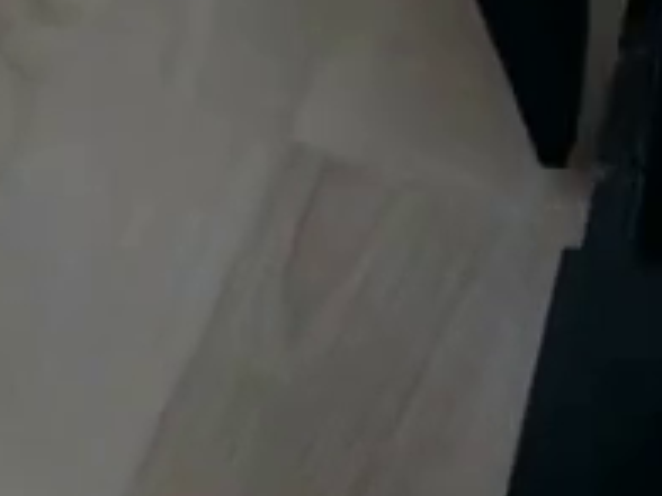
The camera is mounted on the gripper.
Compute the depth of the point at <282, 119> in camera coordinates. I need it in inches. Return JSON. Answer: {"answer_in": 6.7}
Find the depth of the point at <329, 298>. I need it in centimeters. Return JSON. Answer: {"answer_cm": 16.5}
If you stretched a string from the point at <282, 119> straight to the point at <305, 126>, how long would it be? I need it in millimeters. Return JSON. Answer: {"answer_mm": 4}
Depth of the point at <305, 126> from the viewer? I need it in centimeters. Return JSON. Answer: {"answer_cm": 17.0}
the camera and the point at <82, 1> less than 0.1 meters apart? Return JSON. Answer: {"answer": false}
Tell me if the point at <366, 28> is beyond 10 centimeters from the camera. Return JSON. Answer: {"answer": true}
